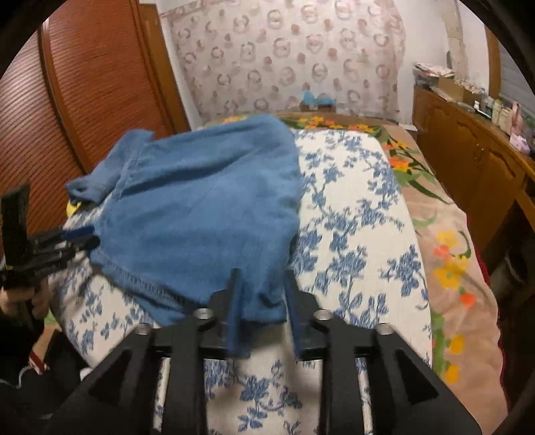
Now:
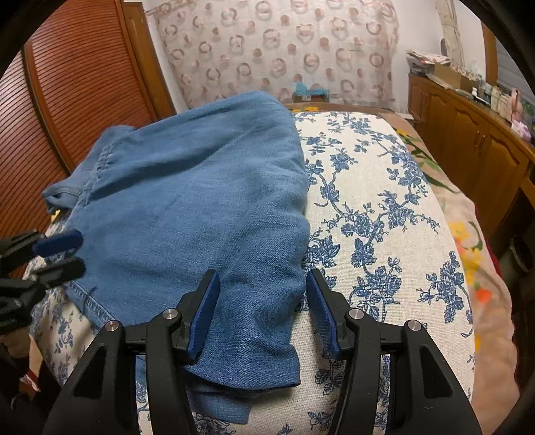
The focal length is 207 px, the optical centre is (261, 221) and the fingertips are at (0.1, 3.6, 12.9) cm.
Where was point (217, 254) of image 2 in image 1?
[233, 245]
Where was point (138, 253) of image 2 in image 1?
[174, 238]
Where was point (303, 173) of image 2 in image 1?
[299, 183]
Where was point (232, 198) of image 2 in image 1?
[245, 201]
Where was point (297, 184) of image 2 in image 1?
[294, 191]
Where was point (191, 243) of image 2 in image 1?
[215, 234]
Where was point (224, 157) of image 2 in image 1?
[240, 167]
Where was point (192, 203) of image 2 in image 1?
[214, 203]
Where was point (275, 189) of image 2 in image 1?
[276, 195]
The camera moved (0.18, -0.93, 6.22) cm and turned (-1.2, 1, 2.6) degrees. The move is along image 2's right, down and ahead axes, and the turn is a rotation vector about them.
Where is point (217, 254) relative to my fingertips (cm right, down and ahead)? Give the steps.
In image 1: (233, 245)
Lens distortion: too large to triangulate
Depth: about 12.6 cm
Right of the camera: about -2.8 cm
Down from the camera: about 2.1 cm
Offset = (right, down, depth) - fingertips = (-2.8, 2.1, 12.6) - (0.1, 3.6, 12.9) = (-2.9, -1.5, -0.3) cm
Between the fingers? maybe
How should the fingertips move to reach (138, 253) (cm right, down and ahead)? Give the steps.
In image 1: (174, 238)
Lens distortion: too large to triangulate
Depth: about 13.6 cm
Right of the camera: about -9.4 cm
Down from the camera: about 2.4 cm
Offset = (right, down, depth) - fingertips = (-9.4, 2.4, 13.6) - (0.1, 3.6, 12.9) = (-9.5, -1.2, 0.7) cm
Between the fingers? no
